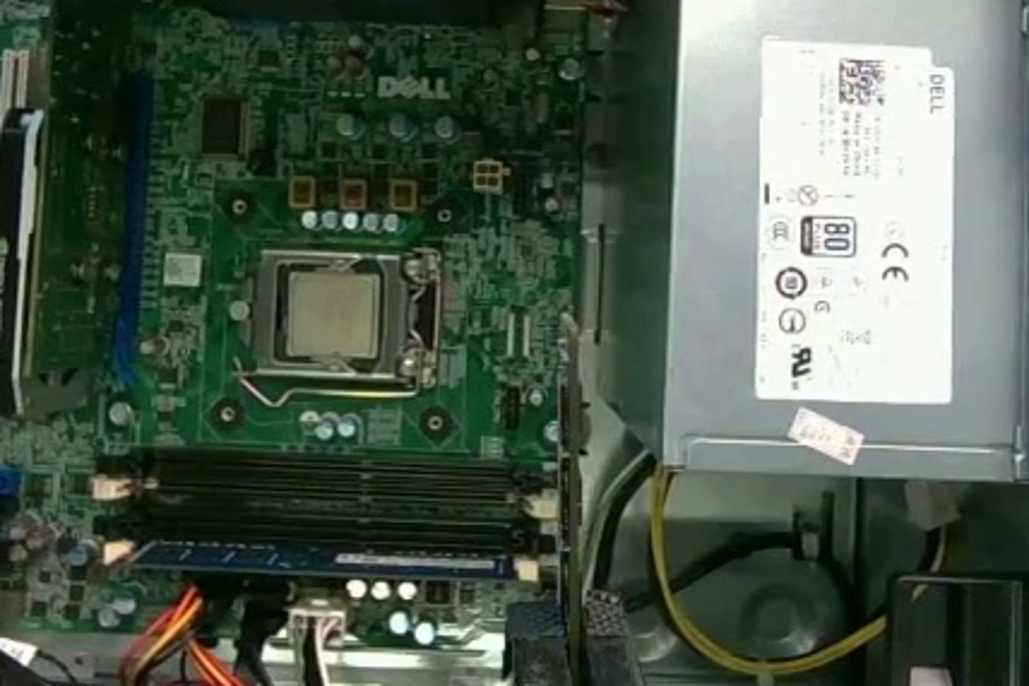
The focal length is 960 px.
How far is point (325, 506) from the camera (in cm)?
33.8
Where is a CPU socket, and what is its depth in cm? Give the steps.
Location: (335, 316)
Edge pixels: (251, 318), (438, 318)
Apparent size = 438 − 251 = 187 px
Real size ≈ 6.7 cm
Distance from the camera = focal length × real size / apparent size = 960 × 6.7 / 187 = 34.4 cm
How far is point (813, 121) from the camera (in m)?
0.207
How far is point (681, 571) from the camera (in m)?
0.350
